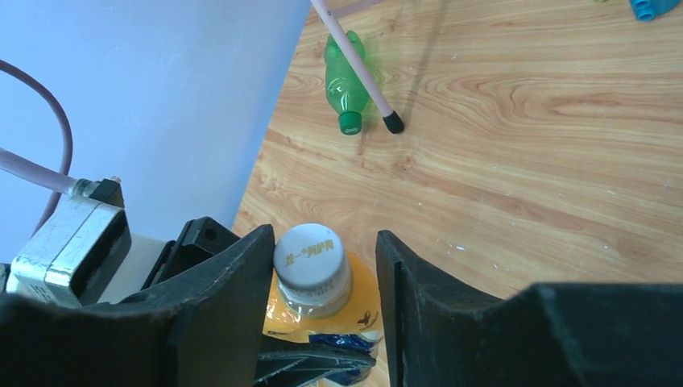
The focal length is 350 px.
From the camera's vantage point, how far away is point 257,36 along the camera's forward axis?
0.705 meters

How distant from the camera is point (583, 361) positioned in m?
0.029

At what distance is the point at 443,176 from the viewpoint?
1.211ft

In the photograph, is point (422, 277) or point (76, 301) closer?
point (422, 277)

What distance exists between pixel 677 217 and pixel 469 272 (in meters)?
0.150

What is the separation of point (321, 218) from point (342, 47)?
0.242 metres

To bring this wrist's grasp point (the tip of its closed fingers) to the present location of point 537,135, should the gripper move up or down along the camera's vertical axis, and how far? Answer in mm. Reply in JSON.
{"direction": "up", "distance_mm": 67}

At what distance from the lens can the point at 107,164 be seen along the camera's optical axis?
622 mm

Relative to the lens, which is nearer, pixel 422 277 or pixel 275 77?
pixel 422 277

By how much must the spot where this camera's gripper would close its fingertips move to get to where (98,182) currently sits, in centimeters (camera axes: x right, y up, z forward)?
(-11.7, 2.3, 2.7)

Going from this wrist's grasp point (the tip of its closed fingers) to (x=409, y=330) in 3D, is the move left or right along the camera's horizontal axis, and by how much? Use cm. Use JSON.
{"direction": "right", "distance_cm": 2.2}

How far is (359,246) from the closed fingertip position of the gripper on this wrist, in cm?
29.7

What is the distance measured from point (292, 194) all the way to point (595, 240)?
0.435 meters

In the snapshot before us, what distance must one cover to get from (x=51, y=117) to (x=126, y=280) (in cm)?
55.3

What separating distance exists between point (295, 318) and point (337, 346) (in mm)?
50

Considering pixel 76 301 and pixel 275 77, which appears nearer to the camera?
pixel 76 301

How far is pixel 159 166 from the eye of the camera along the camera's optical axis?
2.193ft

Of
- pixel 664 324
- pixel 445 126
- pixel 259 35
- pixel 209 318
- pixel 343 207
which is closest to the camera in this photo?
pixel 664 324

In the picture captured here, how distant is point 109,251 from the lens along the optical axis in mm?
163

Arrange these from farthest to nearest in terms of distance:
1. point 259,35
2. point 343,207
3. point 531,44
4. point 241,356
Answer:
point 259,35
point 343,207
point 531,44
point 241,356

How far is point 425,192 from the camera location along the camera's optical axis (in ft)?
1.251

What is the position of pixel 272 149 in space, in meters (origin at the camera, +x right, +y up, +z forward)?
(-0.131, 0.084, 0.694)

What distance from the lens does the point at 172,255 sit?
19.4 centimetres

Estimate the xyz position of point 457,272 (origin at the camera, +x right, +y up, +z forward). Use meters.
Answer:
(0.115, -0.078, 0.329)

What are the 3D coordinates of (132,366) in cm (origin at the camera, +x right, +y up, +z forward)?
(-3.3, -2.8, 5.4)

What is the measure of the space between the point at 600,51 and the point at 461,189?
0.161 m

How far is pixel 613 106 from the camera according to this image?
0.265 m
